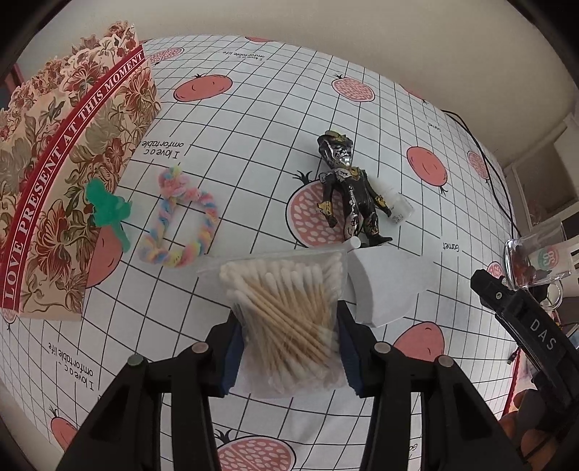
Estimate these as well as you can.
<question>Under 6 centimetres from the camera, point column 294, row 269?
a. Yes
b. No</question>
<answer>b.</answer>
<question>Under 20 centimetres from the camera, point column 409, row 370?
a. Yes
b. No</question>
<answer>a.</answer>
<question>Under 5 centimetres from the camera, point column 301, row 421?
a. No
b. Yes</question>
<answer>a.</answer>
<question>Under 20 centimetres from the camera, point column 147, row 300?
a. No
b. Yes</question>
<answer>b.</answer>
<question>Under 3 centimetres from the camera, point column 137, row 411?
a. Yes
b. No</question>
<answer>b.</answer>
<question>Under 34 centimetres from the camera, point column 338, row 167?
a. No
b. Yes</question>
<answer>b.</answer>
